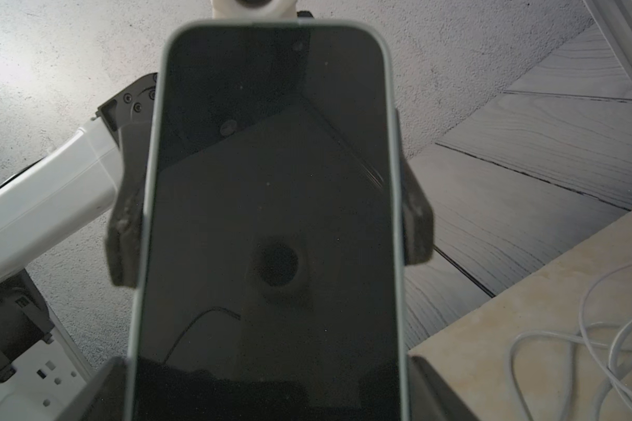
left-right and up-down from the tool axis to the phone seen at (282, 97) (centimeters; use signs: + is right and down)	+0.3, -6.1
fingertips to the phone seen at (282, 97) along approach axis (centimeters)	2.5
